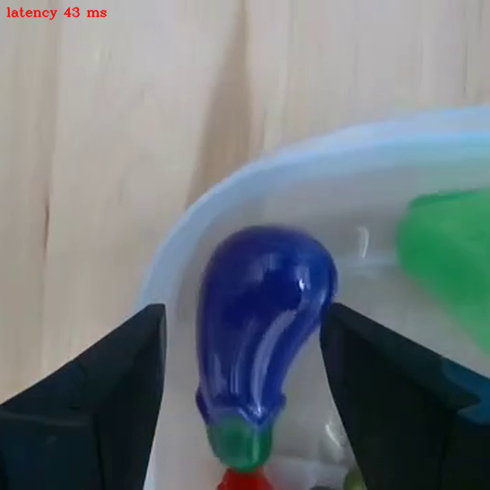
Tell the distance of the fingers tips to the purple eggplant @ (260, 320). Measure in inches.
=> 0.5 in
